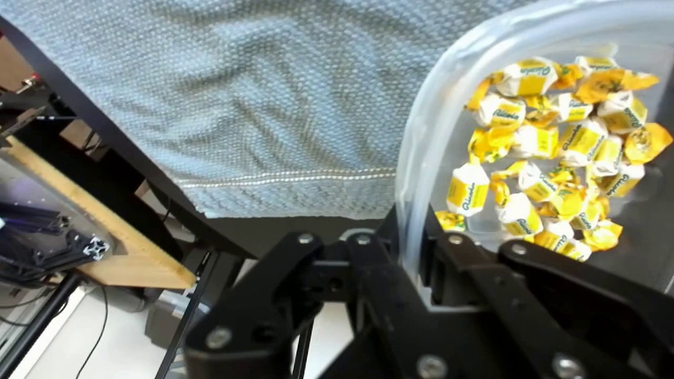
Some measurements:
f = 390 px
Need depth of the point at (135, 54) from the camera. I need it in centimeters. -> 29.3 centimeters
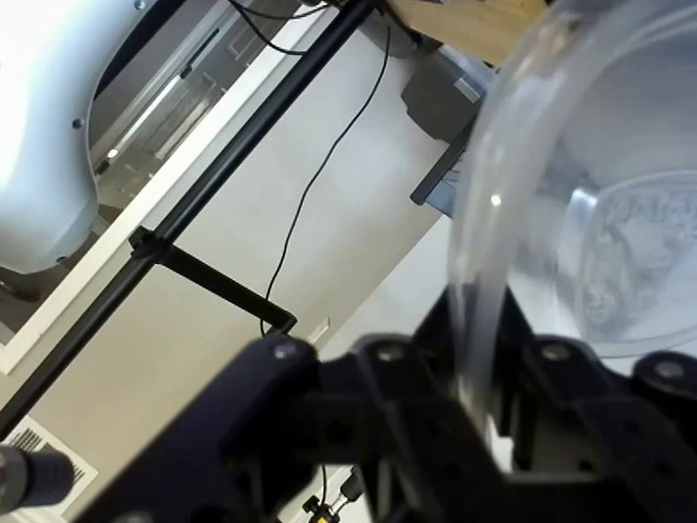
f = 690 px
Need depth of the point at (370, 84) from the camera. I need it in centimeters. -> 217.2 centimeters
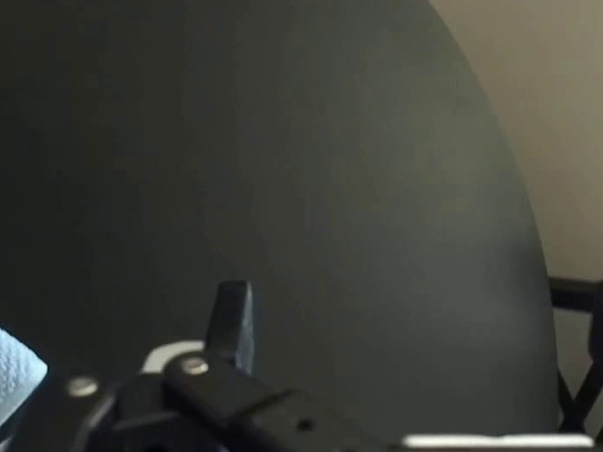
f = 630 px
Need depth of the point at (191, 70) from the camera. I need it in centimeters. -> 38.5 centimeters
